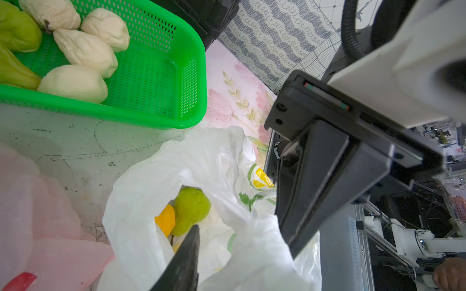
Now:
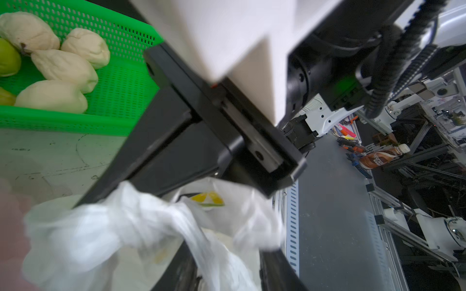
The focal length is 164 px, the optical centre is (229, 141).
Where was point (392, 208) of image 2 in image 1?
[372, 216]
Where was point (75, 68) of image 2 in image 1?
[98, 53]
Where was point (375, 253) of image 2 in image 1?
[351, 254]
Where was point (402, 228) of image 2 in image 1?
[377, 235]
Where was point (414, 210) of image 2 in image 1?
[390, 220]
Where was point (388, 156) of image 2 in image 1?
hidden
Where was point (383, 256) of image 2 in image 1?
[357, 257]
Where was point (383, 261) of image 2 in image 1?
[357, 262]
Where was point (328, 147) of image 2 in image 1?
hidden
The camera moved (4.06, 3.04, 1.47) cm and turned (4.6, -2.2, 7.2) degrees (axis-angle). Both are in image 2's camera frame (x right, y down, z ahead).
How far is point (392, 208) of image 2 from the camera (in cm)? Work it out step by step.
Same point in image 1: (372, 216)
Lens distortion: small
With the camera's turn undone = (372, 216) rotated by (-4.6, 2.2, -7.2) degrees = (399, 215)
Shift in x = 399 - 392 = 7 px, too small to triangulate
Depth ≈ 68.2 cm
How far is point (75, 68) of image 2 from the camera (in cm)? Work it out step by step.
Same point in image 1: (98, 53)
Lens distortion: small, but non-square pixels can throw off triangulation
Depth ≈ 29.1 cm
